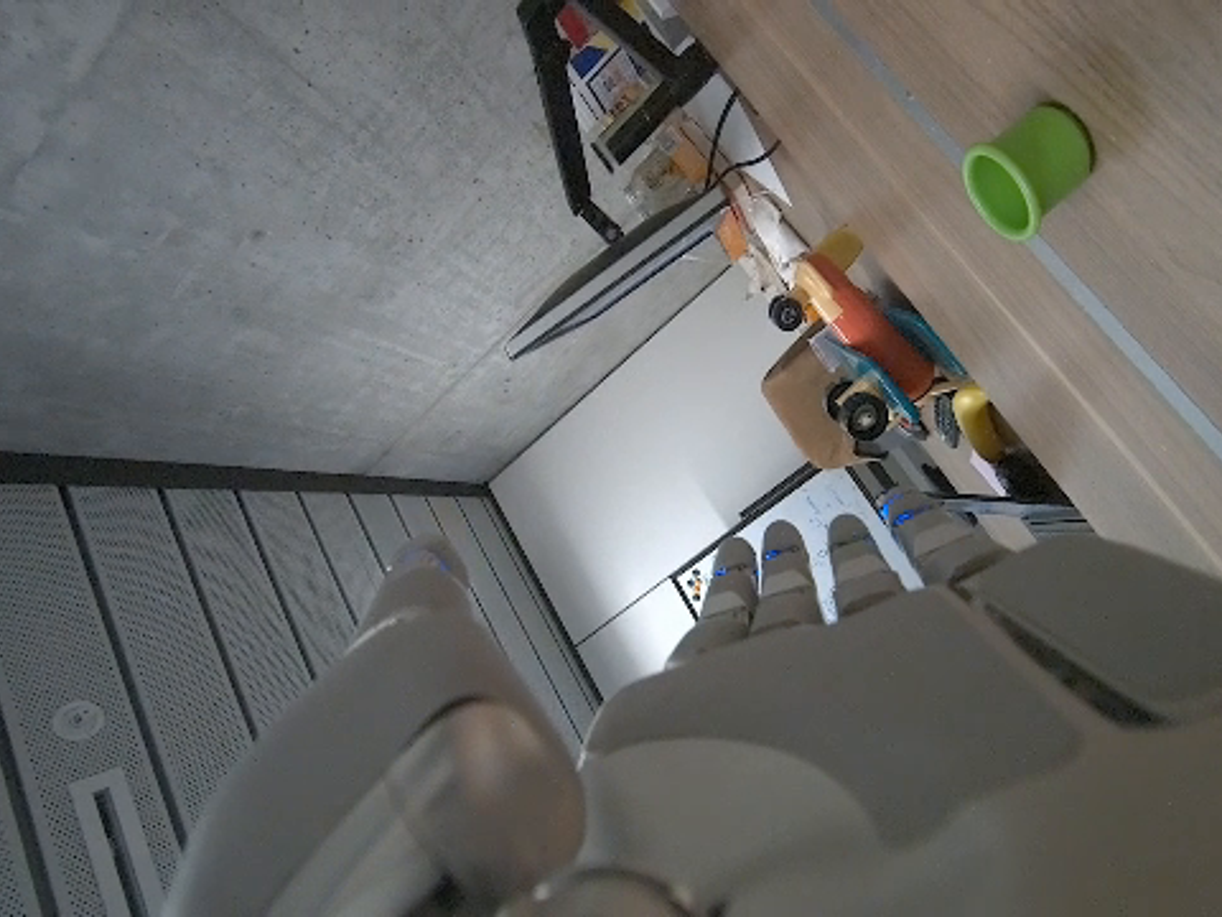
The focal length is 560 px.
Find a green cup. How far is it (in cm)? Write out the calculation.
Pixel: (1029, 169)
Endpoints: (998, 135), (1063, 200)
Size in the image = sqrt((1063 - 998)**2 + (200 - 135)**2) = 92 px
Physical size ~ 4.1 cm
Distance from the camera = focal length * physical size / size in the image = 560 * 4.1 / 92 = 25.0 cm
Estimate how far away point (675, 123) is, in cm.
129.0
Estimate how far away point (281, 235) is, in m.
1.224
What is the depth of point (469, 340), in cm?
189.7
